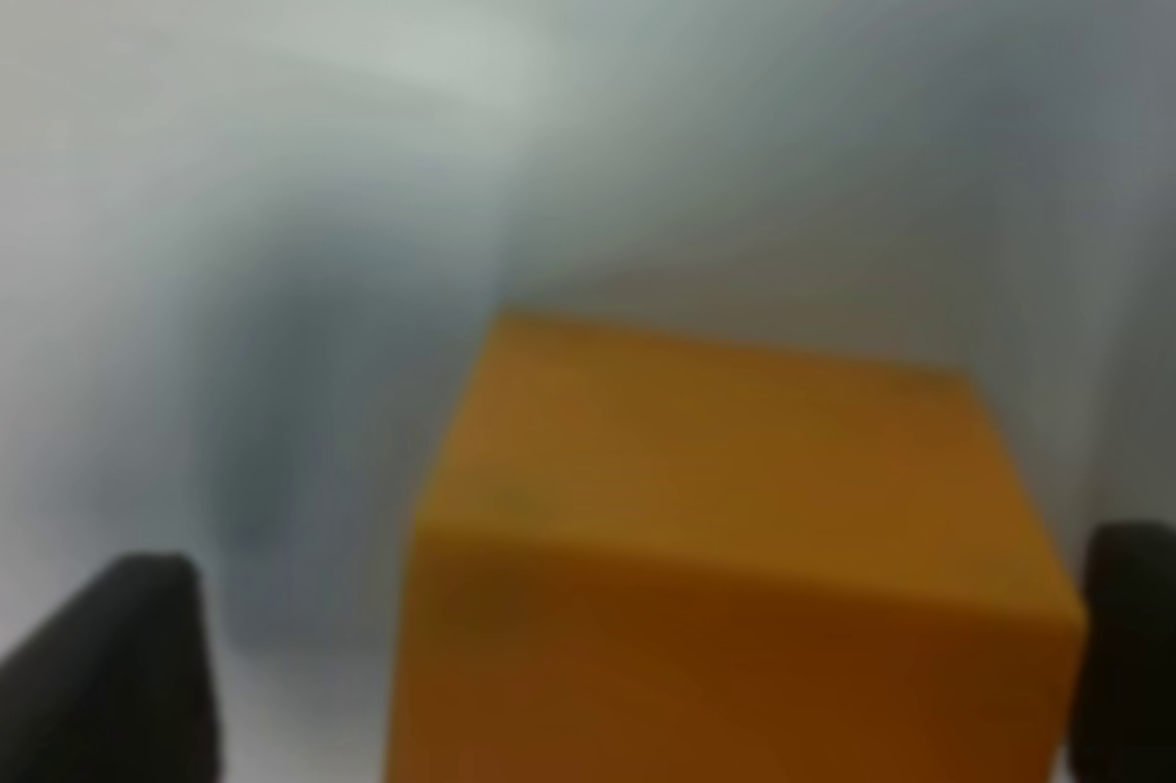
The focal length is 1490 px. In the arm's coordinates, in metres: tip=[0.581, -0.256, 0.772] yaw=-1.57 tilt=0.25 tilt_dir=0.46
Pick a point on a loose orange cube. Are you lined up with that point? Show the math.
Loose orange cube: at (732, 590)
Where the gripper would land: (608, 609)
Offset right in the image ≈ 0.009 m
Offset up in the image ≈ 0.013 m
Image right, in the arm's axes = (cos(yaw), sin(yaw)) = (cos(-1.57), sin(-1.57)) = (0.001, -1.000)
Image up, in the arm's axes = (-sin(yaw), cos(yaw)) = (1.000, 0.001)
Move = offset right * image right + offset up * image up = 0.009 * (0.001, -1.000) + 0.013 * (1.000, 0.001) = (0.013, -0.009) m
New position = tip + move = (0.581, -0.256) + (0.013, -0.009) = (0.594, -0.265) m
Distance to move = sqrt(0.013^2 + (-0.009)^2) = 0.016 m
Lined up (within 0.02 m)? 0.016 < 0.02, so yes
